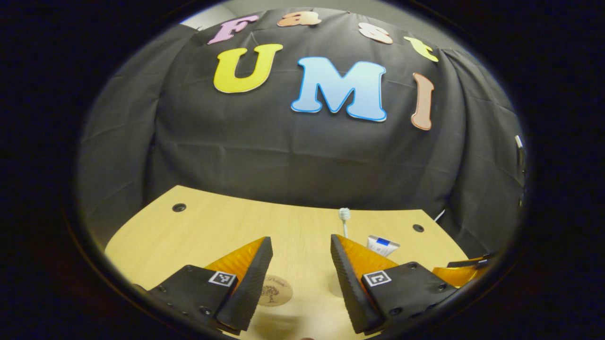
dist the toothbrush @ (344, 217) to pixel (332, 145)? A rough figure will do. Write numbers in words. Forty-eight centimetres.
Which sits closer to the camera, the toothbrush @ (344, 217) or pixel (257, 210), in this frame? The toothbrush @ (344, 217).
Tell me how far it is between pixel (182, 108) and pixel (199, 145). A rough figure will do. Write numbers in words. Thirty-two centimetres.
